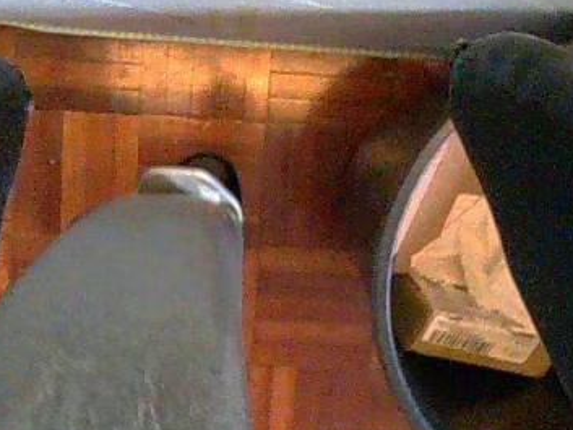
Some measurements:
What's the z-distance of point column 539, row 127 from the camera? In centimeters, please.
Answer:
8.2
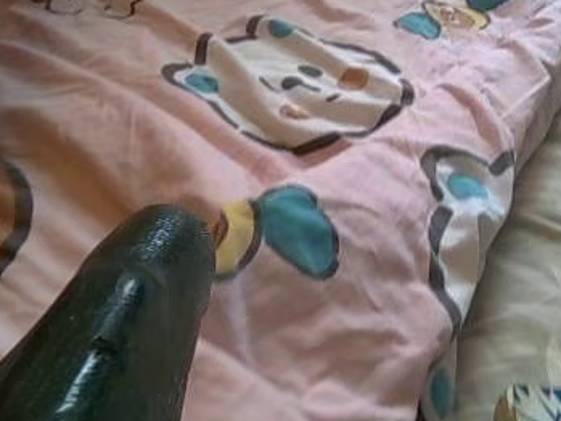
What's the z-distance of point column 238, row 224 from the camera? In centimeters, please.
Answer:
27.8
